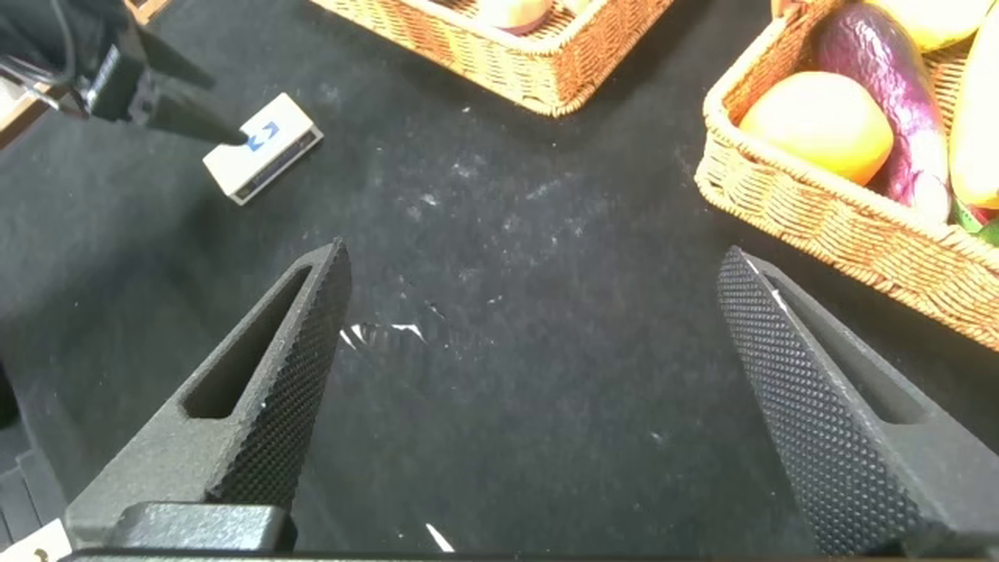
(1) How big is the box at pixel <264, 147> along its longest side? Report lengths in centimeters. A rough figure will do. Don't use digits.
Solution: Ten centimetres.
